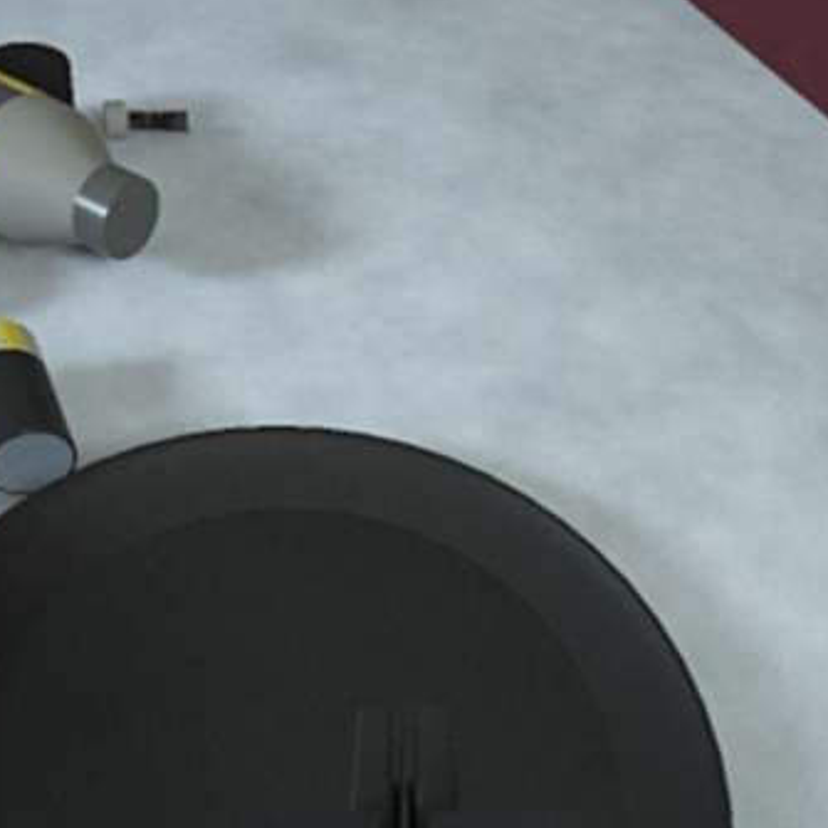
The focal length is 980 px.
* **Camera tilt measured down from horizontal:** 43 deg
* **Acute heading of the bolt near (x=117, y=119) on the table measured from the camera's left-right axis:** 14 deg
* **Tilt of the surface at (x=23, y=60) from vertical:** 90 deg
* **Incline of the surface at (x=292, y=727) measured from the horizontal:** 0 deg
